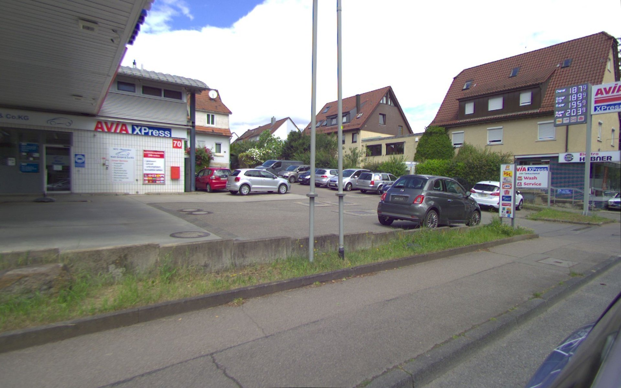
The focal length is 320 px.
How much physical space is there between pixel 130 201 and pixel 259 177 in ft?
23.5

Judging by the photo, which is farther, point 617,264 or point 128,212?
point 128,212

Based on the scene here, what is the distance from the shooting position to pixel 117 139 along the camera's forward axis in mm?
16313

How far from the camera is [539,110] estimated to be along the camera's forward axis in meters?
25.1

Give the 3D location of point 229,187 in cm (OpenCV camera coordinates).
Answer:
(-430, -17, 1791)

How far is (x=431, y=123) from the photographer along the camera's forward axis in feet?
103

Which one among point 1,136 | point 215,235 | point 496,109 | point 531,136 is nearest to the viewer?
point 215,235

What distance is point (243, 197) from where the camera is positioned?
16276mm

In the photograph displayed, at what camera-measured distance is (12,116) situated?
13.9m

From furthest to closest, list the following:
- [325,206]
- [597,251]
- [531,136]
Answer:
1. [531,136]
2. [325,206]
3. [597,251]

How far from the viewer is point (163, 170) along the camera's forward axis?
17.7m

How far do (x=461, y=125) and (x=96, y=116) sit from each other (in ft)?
96.0

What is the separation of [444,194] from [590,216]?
11184 mm

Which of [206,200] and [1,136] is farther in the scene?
[1,136]

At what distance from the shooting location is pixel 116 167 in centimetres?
1633

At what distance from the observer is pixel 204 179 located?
65.2 feet

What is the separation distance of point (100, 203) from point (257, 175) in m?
8.34

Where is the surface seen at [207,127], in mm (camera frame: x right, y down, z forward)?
(-10894, -6705, 35420)

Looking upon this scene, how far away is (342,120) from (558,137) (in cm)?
2702

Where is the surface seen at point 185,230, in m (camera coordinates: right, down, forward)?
(-2.46, 0.77, 6.51)

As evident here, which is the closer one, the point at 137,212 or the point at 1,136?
the point at 137,212

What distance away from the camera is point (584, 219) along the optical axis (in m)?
14.2

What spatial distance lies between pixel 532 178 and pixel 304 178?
52.3 ft
